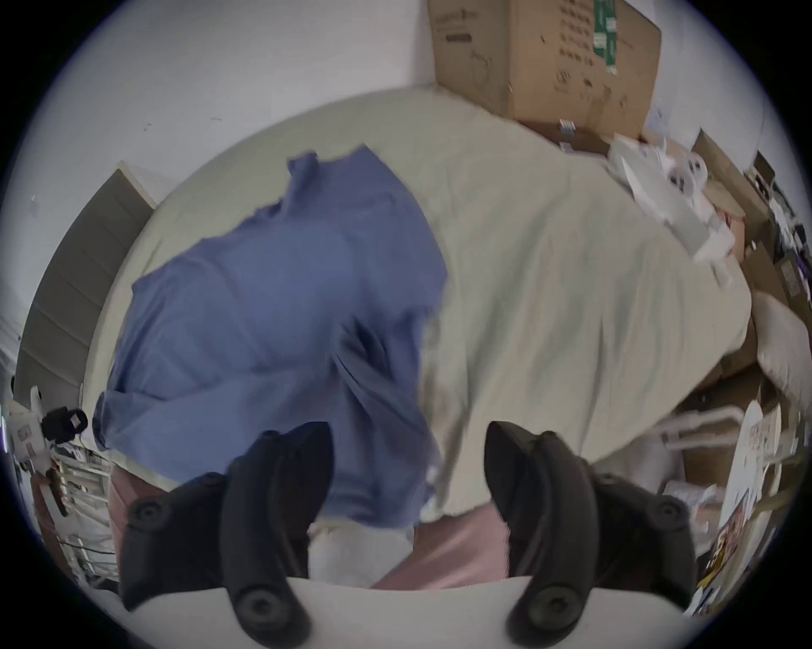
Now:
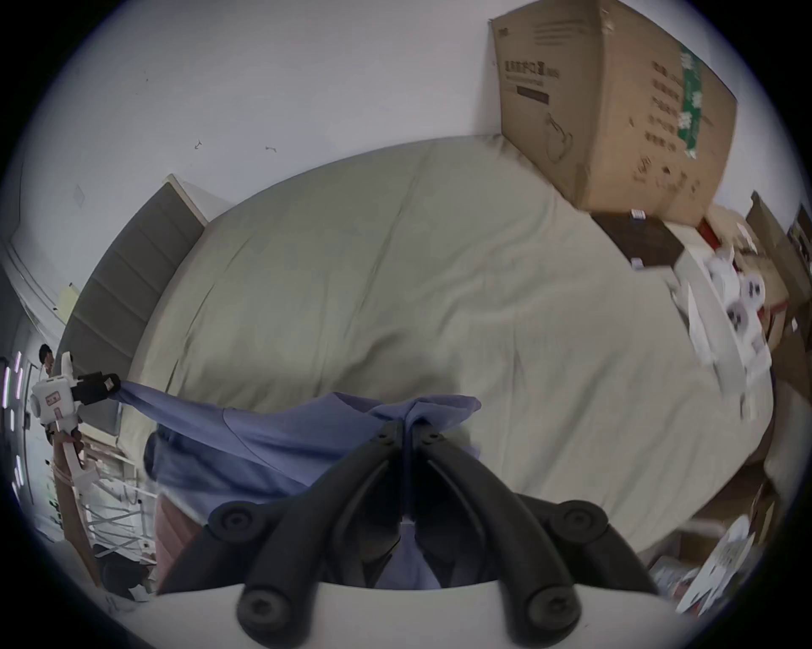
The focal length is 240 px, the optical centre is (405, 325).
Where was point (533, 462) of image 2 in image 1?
[497, 272]
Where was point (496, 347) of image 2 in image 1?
[433, 192]
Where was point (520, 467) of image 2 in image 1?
[484, 277]
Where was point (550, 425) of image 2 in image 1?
[504, 240]
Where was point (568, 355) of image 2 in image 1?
[507, 192]
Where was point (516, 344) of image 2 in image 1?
[453, 188]
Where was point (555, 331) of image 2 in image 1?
[490, 179]
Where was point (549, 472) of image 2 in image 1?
[520, 281]
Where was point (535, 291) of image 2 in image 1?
[466, 158]
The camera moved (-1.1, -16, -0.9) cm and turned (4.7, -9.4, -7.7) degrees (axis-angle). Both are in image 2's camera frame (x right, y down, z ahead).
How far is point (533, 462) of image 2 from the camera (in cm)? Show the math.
Same point in image 1: (497, 272)
Lens distortion: too large to triangulate
Estimated depth ≈ 20.0 cm
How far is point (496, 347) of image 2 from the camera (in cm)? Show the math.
Same point in image 1: (433, 192)
Lens distortion: too large to triangulate
Estimated depth ≈ 27.5 cm
